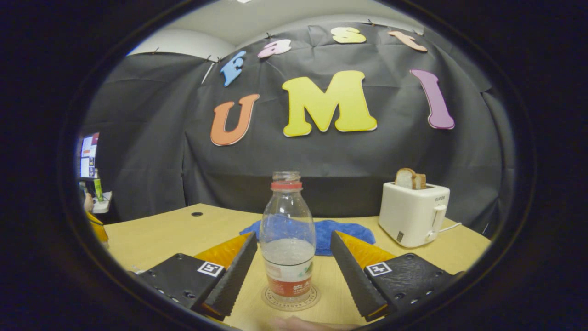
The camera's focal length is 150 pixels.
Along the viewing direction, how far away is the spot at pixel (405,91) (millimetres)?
roughly 366mm
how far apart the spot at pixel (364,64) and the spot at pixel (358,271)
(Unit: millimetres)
roughly 765mm
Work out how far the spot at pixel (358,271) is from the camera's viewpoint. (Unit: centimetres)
roughly 6.5cm
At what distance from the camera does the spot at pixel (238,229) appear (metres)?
roughly 0.445m
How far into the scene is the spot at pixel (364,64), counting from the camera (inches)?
roughly 17.7in
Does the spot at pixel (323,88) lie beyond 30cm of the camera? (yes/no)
yes
